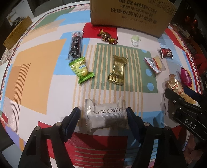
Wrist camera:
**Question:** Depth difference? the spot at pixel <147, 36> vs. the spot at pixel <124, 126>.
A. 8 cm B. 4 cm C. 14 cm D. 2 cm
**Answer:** A

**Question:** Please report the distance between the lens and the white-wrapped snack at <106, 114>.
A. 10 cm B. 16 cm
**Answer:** A

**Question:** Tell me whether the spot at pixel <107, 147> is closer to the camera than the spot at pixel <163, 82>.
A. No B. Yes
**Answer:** B

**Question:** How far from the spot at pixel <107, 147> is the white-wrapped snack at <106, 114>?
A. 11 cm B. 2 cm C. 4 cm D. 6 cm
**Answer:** D

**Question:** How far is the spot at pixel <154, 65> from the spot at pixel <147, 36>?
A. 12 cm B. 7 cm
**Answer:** A

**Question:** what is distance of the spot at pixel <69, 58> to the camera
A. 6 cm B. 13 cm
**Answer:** B

